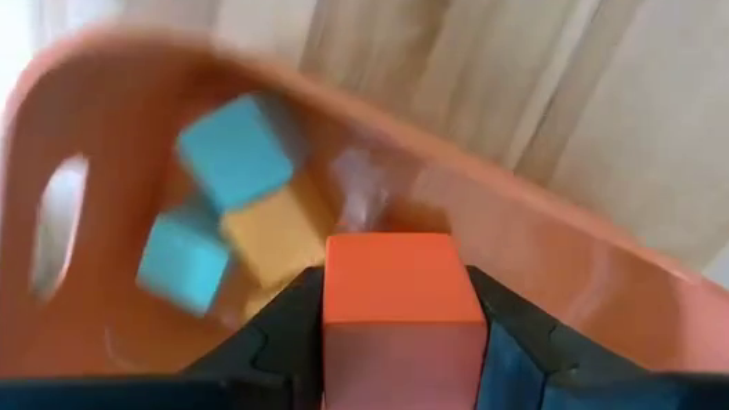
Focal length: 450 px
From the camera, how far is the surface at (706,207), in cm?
Roughly 17.7 centimetres.
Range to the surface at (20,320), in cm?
Maybe 13.6 centimetres.
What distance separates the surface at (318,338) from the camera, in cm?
The surface at (318,338) sits about 8.0 centimetres away.
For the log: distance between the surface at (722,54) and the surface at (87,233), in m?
I get 0.226 metres.
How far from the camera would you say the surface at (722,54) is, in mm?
It's about 154 millimetres away.
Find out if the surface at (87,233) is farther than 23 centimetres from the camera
no
